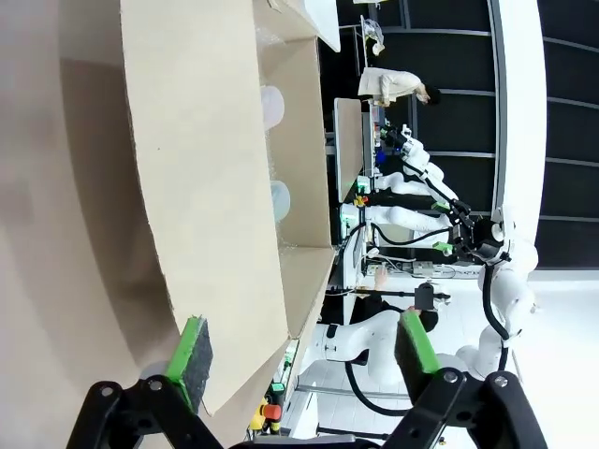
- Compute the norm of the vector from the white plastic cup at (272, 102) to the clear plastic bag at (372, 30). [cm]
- 420.3 cm.
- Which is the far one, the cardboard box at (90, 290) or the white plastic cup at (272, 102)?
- The white plastic cup.
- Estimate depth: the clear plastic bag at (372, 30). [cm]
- 376.2 cm.
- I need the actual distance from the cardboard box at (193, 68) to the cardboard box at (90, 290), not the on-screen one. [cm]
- 17.1 cm.
